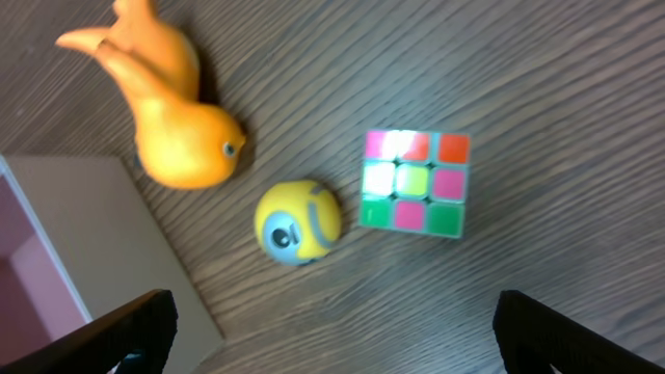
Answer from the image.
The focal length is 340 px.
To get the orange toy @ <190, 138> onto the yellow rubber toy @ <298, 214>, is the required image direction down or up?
down

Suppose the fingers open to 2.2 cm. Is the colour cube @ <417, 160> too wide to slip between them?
yes

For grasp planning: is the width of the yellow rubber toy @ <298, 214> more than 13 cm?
no

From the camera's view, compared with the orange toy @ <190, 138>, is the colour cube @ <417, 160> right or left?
right

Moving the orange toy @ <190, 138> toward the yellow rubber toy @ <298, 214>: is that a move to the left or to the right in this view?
right

